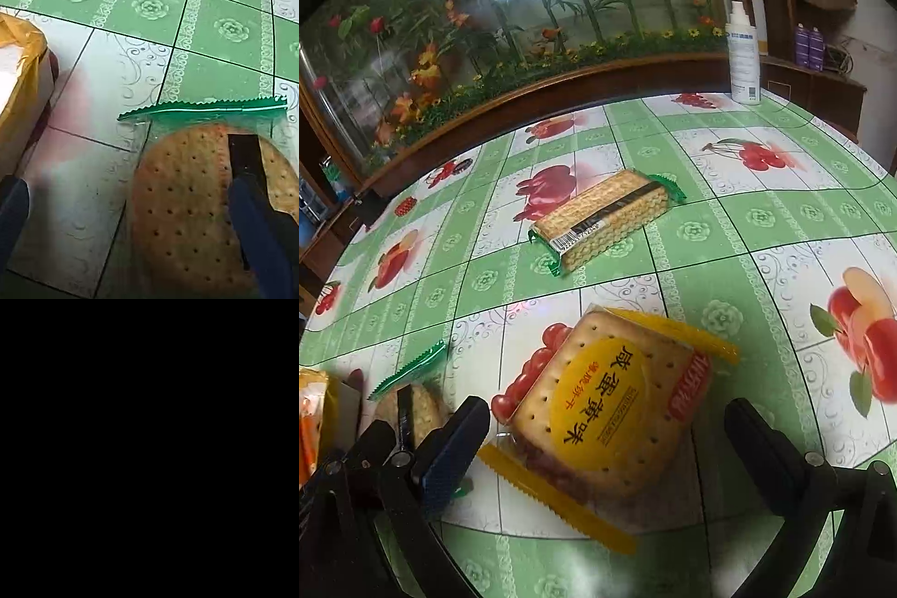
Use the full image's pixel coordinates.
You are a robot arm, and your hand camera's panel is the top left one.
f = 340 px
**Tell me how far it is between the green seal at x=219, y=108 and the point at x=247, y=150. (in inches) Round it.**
1 in

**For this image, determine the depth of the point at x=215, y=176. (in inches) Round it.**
5 in

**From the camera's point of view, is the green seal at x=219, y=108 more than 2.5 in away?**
yes

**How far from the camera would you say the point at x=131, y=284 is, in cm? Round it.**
13 cm

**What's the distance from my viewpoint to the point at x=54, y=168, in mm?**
142 mm

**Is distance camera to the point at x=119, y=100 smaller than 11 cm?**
no

